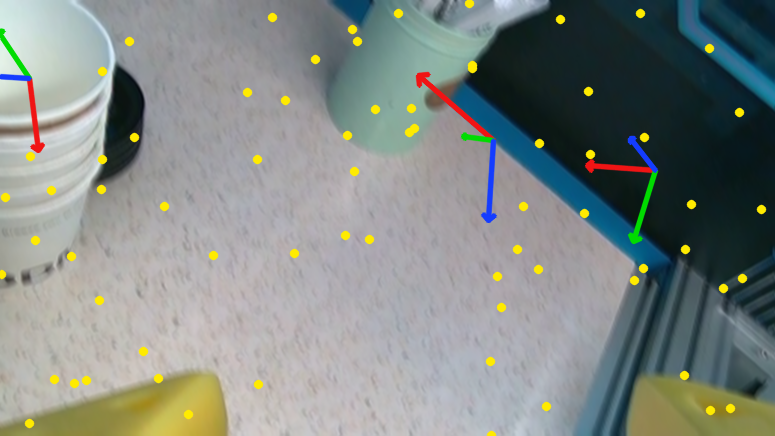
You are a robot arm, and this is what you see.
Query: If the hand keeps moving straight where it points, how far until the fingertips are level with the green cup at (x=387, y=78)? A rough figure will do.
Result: ~17 inches
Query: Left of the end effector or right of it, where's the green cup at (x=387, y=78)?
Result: Left
